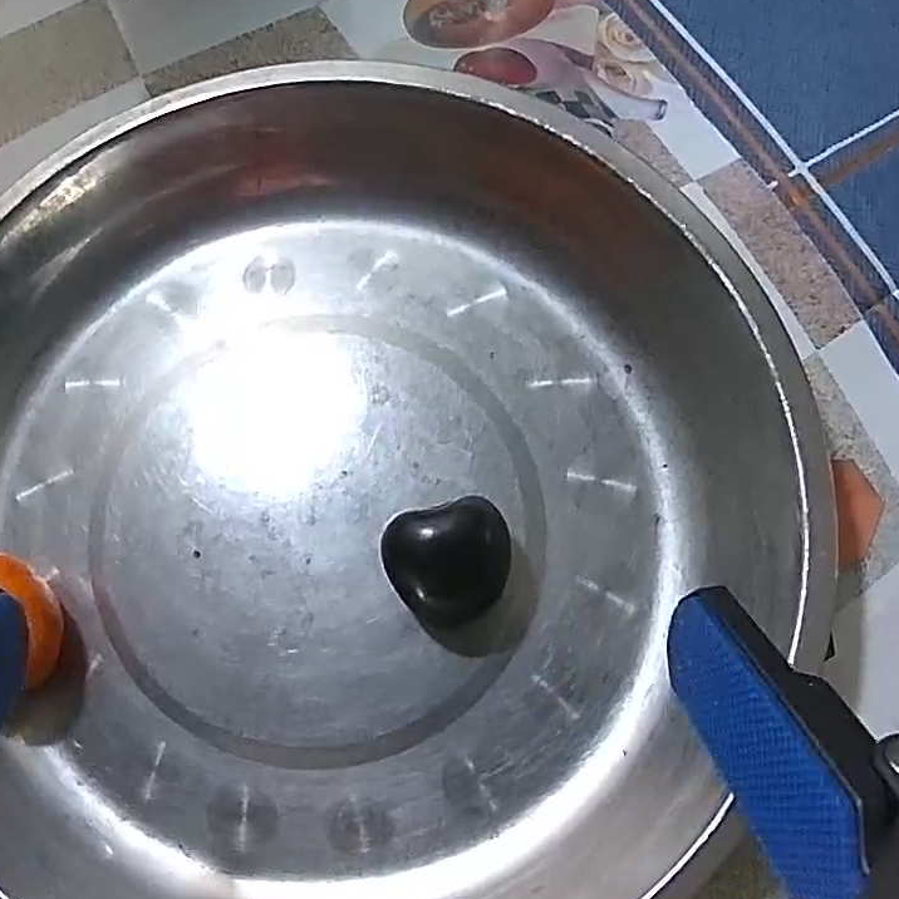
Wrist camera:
For the dark cherry, the width is 3 centimeters.
The dark cherry appears at a camera distance of 16 centimeters.
